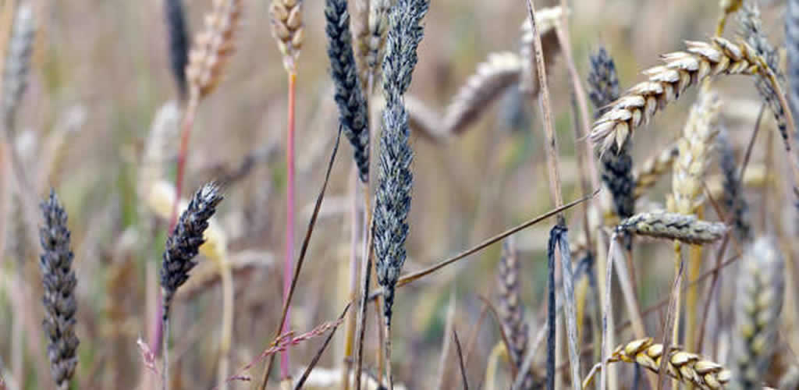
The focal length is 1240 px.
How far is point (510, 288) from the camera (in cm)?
73.6
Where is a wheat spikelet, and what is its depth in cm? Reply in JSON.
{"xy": [617, 157], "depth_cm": 64.8}
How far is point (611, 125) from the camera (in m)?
0.553
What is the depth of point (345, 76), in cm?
59.9
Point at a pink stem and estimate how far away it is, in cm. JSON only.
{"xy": [290, 225], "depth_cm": 67.4}
